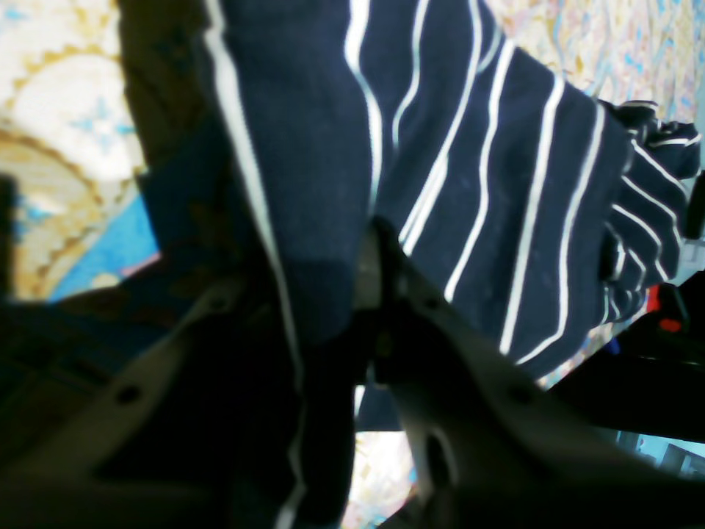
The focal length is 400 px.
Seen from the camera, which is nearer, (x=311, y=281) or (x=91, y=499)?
(x=91, y=499)

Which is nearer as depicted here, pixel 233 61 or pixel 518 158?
pixel 233 61

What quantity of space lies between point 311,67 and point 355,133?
1.9 centimetres

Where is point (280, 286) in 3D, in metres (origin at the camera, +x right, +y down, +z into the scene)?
(-0.017, 0.005, 0.092)

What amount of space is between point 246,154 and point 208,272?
0.04 m

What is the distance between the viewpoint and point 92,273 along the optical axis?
94 millimetres

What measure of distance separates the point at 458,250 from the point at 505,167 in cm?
4.9

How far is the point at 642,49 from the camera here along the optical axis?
0.33m

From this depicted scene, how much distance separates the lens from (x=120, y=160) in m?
0.09

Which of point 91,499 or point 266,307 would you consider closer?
point 91,499

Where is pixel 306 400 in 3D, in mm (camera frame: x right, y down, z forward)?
(-11, 32, 92)

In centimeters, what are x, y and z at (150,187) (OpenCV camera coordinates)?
(-5.1, -1.9, 9.9)

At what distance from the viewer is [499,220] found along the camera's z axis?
0.19 metres

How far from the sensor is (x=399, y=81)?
0.14 m

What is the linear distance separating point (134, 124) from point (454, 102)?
0.367ft

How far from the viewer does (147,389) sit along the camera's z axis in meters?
0.06

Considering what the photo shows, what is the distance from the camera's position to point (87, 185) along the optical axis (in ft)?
0.29

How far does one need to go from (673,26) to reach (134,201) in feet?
1.64

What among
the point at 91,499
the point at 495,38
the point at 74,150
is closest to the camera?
the point at 91,499

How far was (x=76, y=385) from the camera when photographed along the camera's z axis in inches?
3.75

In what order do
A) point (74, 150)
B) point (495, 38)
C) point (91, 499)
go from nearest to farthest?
point (91, 499), point (74, 150), point (495, 38)

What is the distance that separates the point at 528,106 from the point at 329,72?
132mm

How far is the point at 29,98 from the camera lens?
7.9 centimetres
